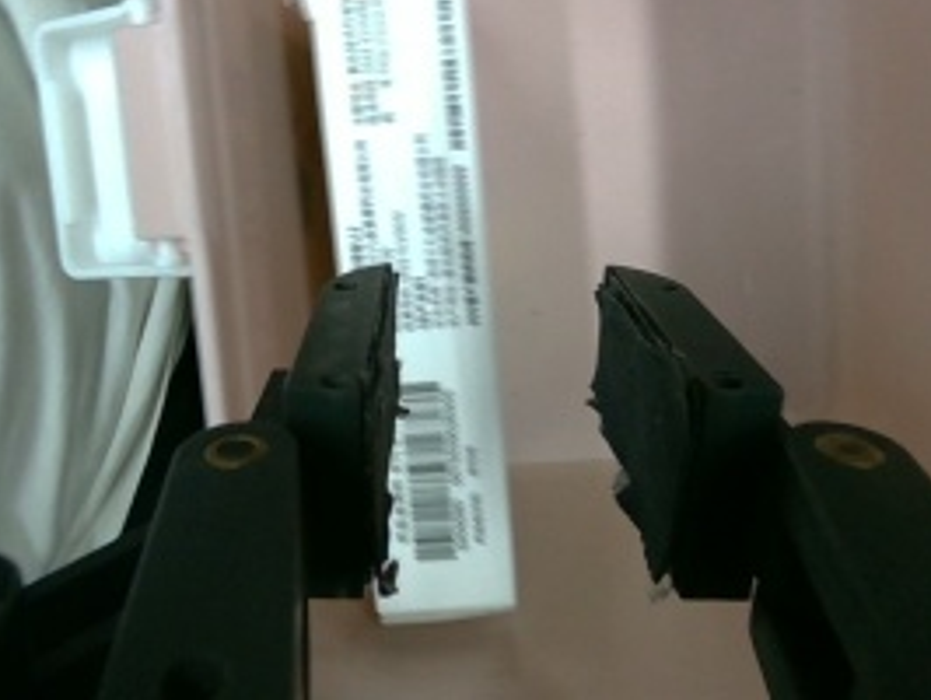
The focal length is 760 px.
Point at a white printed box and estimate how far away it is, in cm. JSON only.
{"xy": [404, 190], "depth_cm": 14.3}
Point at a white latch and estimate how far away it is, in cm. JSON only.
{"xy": [99, 138], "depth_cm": 13.7}
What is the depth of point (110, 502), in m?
0.306
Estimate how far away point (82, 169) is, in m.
0.138
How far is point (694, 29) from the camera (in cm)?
22.5
